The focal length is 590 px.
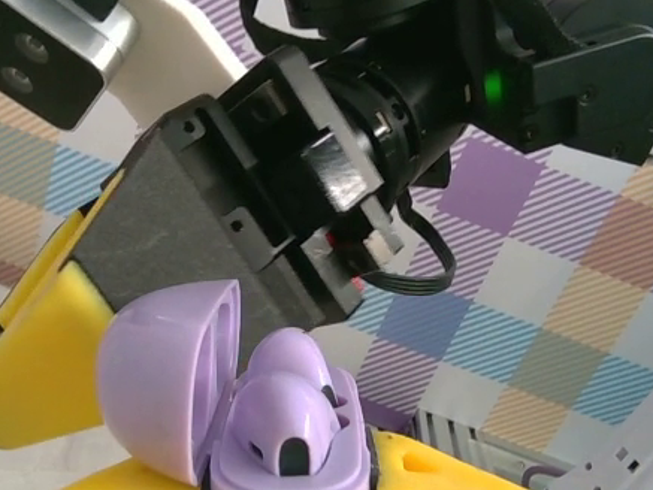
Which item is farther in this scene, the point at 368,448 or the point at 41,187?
the point at 41,187

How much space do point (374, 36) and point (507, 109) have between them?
2.12 inches

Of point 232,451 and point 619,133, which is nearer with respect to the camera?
point 232,451

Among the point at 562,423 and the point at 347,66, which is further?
the point at 562,423

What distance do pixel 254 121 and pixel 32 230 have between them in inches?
26.36

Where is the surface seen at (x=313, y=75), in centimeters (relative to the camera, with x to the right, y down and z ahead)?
(-0.3, -4.0, 14.0)

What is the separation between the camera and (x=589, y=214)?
66.7cm

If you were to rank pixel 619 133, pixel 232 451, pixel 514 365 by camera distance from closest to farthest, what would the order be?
pixel 232 451, pixel 619 133, pixel 514 365

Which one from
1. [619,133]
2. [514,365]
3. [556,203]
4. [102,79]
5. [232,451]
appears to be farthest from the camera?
[514,365]

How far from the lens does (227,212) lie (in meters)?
0.136

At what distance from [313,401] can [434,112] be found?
0.518 ft

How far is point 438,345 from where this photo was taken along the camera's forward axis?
732 millimetres

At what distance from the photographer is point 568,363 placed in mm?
732

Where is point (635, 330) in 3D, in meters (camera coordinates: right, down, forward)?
(0.364, 0.102, 0.713)

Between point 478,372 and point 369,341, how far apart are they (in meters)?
0.142

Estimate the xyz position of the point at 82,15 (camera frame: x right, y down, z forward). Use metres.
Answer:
(-0.063, -0.059, 0.148)

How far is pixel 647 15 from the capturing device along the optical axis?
0.691ft

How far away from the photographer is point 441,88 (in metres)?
0.213

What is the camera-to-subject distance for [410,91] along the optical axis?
200mm

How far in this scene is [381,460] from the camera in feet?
0.253

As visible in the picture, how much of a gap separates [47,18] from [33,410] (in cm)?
9.8

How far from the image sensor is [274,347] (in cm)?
8.1

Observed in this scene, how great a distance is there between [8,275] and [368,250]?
72.6 cm
